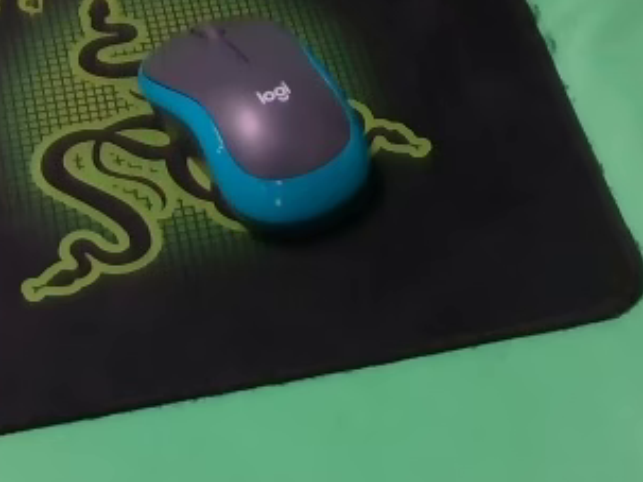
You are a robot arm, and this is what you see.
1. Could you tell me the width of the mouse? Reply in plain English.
Edge to edge, the mouse spans 5.1 cm.
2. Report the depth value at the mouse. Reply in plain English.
Along the camera's viewing axis, the mouse is 41.6 cm out.
